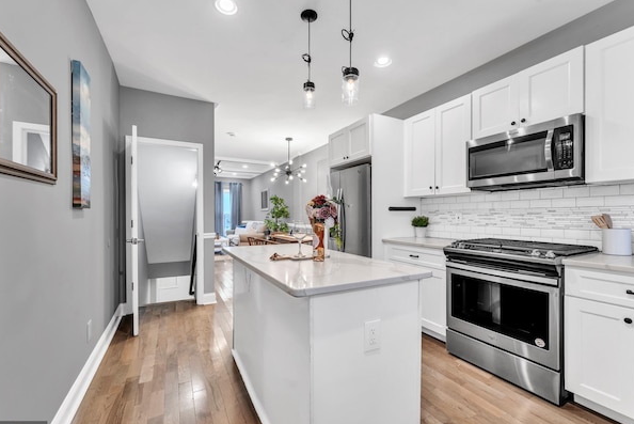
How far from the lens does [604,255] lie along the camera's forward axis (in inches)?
80.6

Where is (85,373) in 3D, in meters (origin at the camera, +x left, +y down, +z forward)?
(1.66, 1.16, 2.11)

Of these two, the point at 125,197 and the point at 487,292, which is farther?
the point at 125,197

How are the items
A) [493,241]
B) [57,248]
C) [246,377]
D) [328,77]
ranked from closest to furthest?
[57,248] < [246,377] < [493,241] < [328,77]

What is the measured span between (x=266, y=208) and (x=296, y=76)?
707 centimetres

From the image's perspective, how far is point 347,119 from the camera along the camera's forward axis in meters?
4.94

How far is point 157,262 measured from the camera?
469 centimetres

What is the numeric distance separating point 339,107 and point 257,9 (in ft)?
7.38

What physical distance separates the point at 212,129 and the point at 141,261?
6.94 ft

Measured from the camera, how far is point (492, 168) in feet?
8.67

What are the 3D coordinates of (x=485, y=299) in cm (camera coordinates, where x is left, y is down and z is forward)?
(-138, 72, 243)

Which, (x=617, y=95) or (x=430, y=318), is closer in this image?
(x=617, y=95)

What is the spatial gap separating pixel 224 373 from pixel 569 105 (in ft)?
10.8

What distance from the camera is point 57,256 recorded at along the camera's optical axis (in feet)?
5.55

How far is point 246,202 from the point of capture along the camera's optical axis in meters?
11.8

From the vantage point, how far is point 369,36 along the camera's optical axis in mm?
2618

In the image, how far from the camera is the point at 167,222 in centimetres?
463

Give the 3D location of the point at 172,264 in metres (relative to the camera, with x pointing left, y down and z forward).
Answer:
(2.31, 0.84, 4.71)

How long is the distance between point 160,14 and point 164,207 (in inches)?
112

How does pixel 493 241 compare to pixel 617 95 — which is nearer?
pixel 617 95

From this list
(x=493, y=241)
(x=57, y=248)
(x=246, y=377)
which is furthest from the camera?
(x=493, y=241)

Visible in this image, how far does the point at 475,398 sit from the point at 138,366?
2569 millimetres

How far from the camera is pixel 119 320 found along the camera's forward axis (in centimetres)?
337
